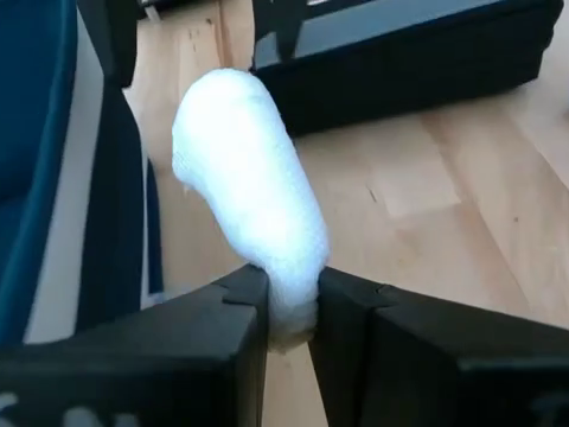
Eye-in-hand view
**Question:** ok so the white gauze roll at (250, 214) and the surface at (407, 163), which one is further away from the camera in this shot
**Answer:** The surface at (407, 163).

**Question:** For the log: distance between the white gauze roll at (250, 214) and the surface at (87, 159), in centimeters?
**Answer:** Approximately 10.6 centimeters.

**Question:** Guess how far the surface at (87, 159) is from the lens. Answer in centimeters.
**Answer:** Approximately 16.1 centimeters.

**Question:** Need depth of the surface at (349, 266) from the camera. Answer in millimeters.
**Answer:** Approximately 220 millimeters.

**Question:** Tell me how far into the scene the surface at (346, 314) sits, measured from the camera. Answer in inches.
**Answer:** Approximately 3.0 inches.

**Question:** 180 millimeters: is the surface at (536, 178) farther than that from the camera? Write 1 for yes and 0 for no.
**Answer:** 1

